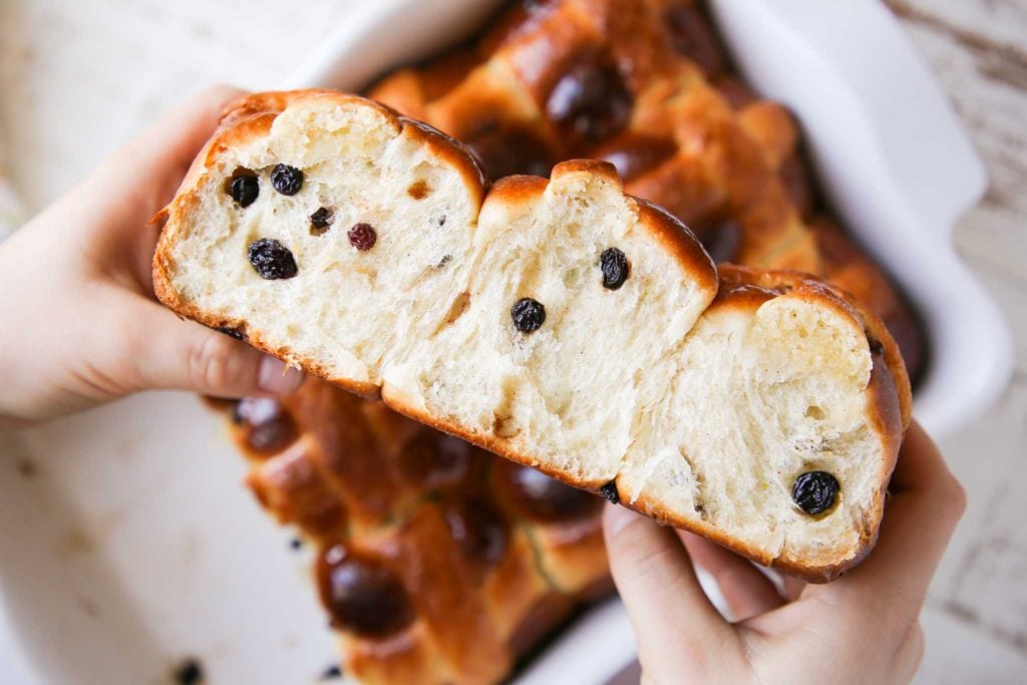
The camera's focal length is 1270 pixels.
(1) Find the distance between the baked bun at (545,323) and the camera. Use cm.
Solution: Around 31.1 cm.
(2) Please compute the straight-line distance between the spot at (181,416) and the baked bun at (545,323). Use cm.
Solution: About 19.6 cm.
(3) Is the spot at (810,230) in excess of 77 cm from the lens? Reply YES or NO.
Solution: NO
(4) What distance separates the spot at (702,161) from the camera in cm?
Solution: Somewhere near 41.3 cm.
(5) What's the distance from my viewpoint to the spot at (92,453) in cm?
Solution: It's roughly 45.5 cm from the lens.
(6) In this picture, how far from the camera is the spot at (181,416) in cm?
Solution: It's roughly 45.7 cm from the lens.
